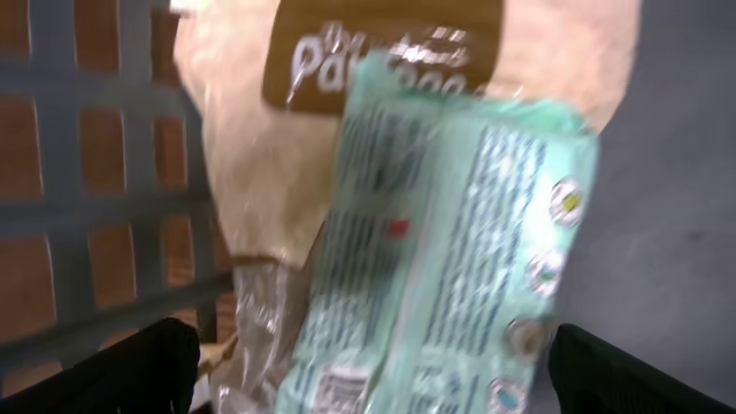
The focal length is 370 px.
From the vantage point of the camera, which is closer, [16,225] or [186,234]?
[16,225]

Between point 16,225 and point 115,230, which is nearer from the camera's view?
point 16,225

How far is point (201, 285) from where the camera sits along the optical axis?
0.147 meters

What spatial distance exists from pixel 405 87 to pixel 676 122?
95 mm

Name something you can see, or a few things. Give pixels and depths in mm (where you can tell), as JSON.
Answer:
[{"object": "brown paper bag", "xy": [243, 138], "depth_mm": 124}, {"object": "mint-green packet", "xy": [449, 243]}]

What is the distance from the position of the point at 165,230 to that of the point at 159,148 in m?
0.029

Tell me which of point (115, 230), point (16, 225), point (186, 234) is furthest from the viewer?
point (186, 234)

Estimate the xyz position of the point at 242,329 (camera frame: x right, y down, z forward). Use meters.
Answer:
(-0.042, 0.040, 0.124)

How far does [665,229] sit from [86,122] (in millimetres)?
189

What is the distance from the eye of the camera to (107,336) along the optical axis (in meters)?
0.117

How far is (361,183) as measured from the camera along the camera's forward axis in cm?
10.3

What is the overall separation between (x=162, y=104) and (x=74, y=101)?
0.027 m

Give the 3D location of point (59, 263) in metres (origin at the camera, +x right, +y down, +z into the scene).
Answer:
(-0.087, 0.016, 0.104)

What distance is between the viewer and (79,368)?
66mm

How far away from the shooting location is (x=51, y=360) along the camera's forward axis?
0.341 ft

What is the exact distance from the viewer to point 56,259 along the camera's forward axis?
104 millimetres

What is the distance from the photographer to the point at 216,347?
0.150 meters

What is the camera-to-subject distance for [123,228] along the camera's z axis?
11.9 centimetres
